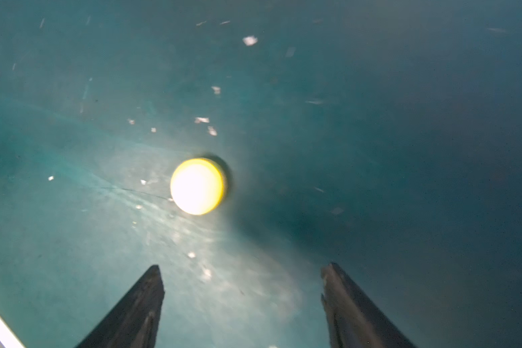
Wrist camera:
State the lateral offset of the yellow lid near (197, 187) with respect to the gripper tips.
Left: 2.6 cm

